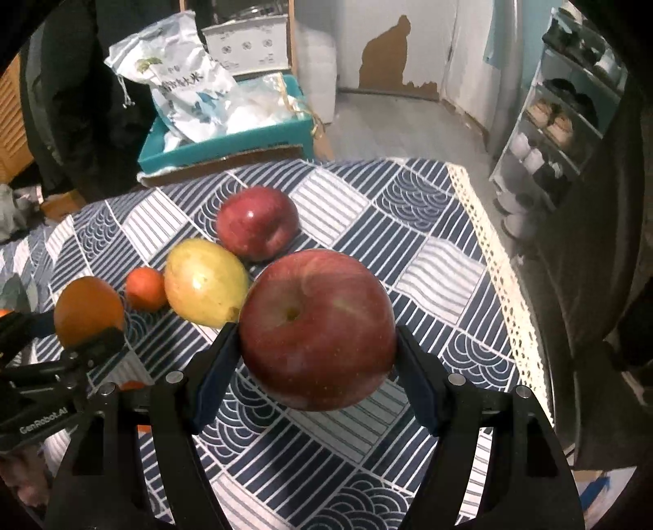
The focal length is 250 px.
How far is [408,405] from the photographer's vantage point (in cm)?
16.8

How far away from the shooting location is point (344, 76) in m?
1.215

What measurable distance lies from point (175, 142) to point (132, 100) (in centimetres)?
16.0

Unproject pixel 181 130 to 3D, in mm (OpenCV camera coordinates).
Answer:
(-277, -277, 415)

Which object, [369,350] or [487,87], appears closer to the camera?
[369,350]

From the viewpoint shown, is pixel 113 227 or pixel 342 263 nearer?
pixel 342 263

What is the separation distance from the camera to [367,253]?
0.249m

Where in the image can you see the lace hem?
(496, 265)

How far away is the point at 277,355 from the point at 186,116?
1.773ft

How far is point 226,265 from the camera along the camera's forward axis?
19.5 centimetres

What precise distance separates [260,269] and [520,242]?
3.011 ft

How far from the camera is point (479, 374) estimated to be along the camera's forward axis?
16.9 centimetres

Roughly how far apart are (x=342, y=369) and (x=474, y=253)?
0.692ft

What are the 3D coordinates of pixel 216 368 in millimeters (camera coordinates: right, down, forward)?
(-37, 39, 82)

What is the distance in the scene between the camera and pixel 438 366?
0.080 metres

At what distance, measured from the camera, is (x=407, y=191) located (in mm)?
275

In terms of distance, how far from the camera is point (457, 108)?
3.976ft
